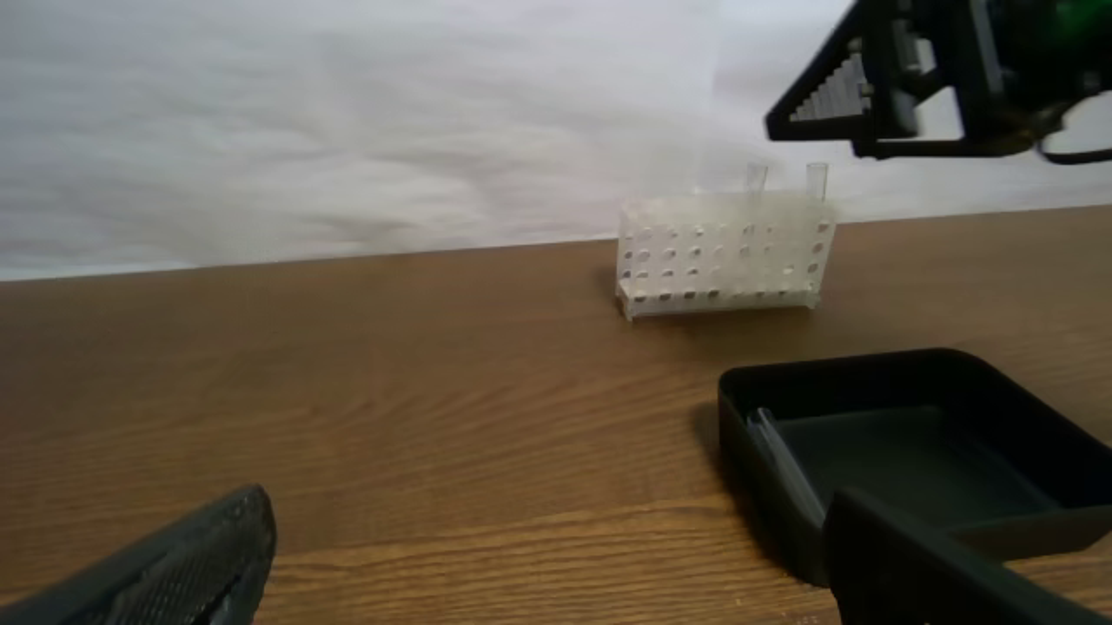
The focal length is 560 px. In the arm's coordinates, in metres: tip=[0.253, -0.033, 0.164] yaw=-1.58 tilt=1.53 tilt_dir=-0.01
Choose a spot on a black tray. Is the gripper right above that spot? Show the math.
Black tray: at (909, 426)
Where the gripper would land: below the picture
Gap right in the picture ~ 0.235 m
Gap up in the picture ~ 0.228 m
Picture right, in the arm's axes = (cos(yaw), sin(yaw)) = (cos(-1.58), sin(-1.58)) = (-0.009, -1.000)
Picture up, in the arm's axes = (-sin(yaw), cos(yaw)) = (1.000, -0.009)
Move = gap right * picture right + gap up * picture up = 0.235 * (-0.009, -1.000) + 0.228 * (1.000, -0.009) = (0.226, -0.237) m
New position = tip + move = (0.253, -0.033) + (0.226, -0.237) = (0.479, -0.270) m
Length of the move = sqrt(0.226**2 + (-0.237)**2) = 0.327 m
Lined up (within 0.02 m)? 0.327 >= 0.02, so no
